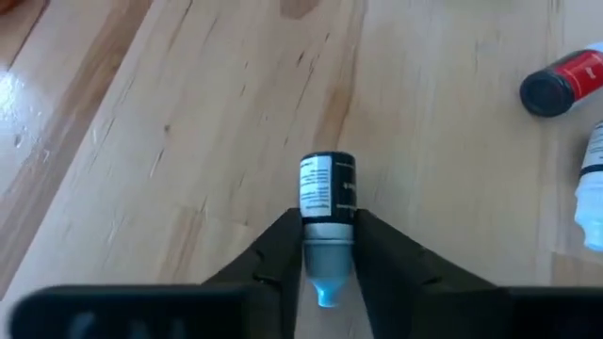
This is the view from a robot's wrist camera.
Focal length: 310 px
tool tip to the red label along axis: 2.5 cm
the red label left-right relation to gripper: Right
